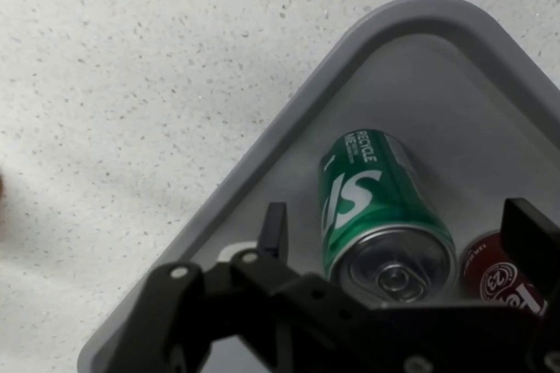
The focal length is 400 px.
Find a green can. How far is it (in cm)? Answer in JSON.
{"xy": [390, 261], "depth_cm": 16.4}
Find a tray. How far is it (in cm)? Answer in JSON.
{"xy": [426, 76], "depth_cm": 23.3}
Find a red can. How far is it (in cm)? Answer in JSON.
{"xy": [494, 281], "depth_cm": 25.1}
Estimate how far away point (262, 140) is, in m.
0.234
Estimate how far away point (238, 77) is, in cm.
23.5
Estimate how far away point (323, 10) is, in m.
0.219
